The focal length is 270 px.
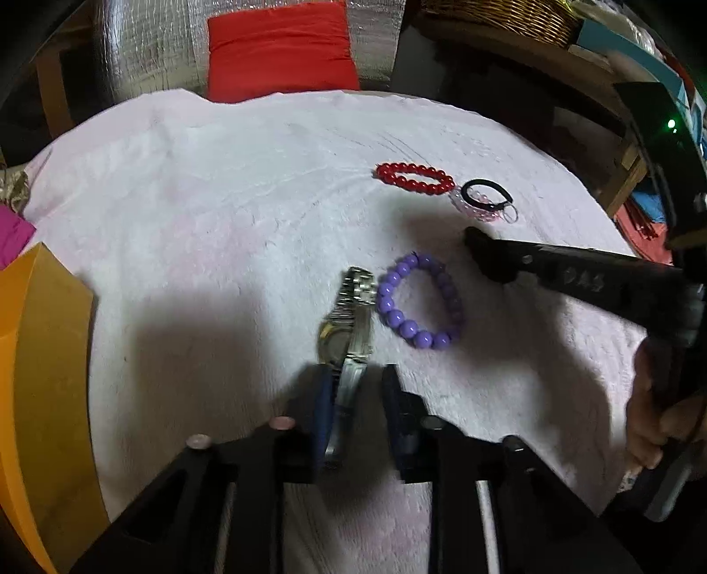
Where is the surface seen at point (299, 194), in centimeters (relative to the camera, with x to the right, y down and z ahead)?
(-4.1, -8.3, 19.3)

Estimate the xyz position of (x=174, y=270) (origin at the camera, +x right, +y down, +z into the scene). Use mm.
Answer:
(-118, -22, 151)

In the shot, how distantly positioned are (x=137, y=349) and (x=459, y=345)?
0.186 m

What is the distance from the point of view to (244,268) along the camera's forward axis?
153mm

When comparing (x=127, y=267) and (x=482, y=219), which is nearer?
(x=127, y=267)

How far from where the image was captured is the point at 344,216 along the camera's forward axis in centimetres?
18.2

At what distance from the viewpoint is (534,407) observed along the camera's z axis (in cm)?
12.2

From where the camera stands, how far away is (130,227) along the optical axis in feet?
0.564

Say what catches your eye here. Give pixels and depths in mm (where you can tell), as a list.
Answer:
- silver watch [348, 322]: 136 mm
- purple bead bracelet [420, 304]
- orange box [40, 375]
- worktop [198, 198]: 189 mm

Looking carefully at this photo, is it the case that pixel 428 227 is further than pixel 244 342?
Yes

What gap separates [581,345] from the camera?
14.8cm

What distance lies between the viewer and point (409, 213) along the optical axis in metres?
0.191

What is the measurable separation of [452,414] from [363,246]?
0.365 ft

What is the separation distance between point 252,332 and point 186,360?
4.0 centimetres

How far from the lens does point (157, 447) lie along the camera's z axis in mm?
96

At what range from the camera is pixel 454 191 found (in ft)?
0.705

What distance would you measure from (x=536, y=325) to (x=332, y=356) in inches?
5.34

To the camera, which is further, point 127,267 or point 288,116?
point 288,116
